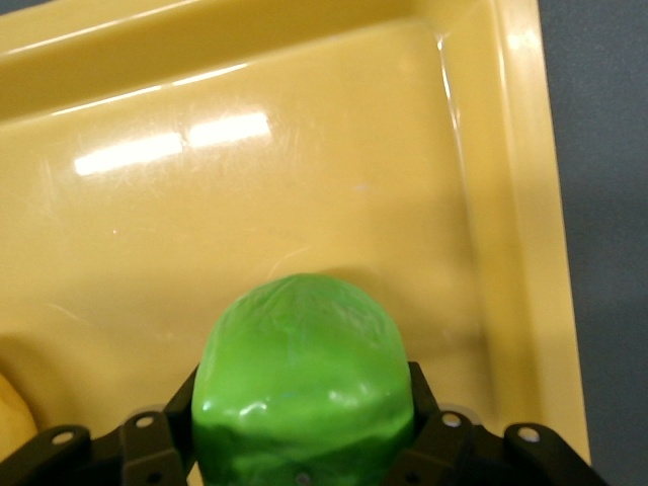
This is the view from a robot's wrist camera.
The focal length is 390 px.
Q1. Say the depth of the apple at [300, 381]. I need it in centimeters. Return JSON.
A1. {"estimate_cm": 10.2}

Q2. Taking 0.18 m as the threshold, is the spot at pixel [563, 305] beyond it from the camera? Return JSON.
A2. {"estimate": false}

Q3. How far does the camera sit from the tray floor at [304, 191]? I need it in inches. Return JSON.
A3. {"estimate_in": 6.3}

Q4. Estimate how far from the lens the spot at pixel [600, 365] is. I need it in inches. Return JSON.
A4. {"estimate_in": 6.4}

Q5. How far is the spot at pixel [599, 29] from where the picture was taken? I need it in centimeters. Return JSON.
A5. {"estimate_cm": 14.1}

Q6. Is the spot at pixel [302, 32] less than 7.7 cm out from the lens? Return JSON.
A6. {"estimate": false}

